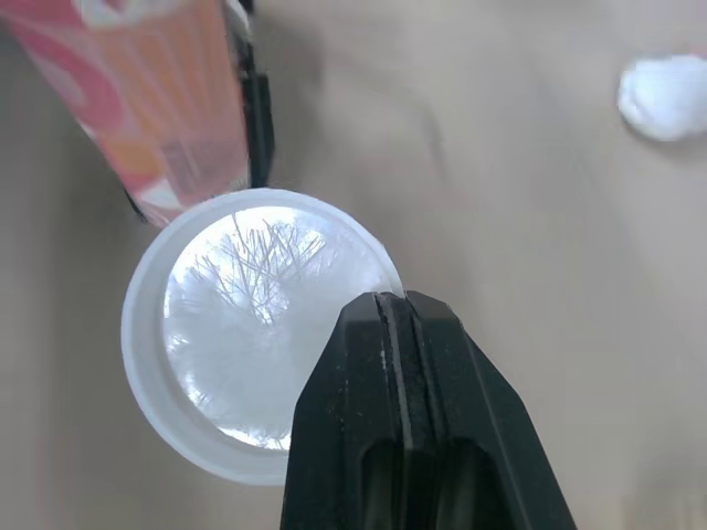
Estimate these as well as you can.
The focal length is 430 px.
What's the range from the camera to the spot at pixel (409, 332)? 73 mm, roughly.
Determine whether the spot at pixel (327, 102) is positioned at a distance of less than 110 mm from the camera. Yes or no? No.
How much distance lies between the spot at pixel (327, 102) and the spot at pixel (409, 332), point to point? It's about 222 mm.
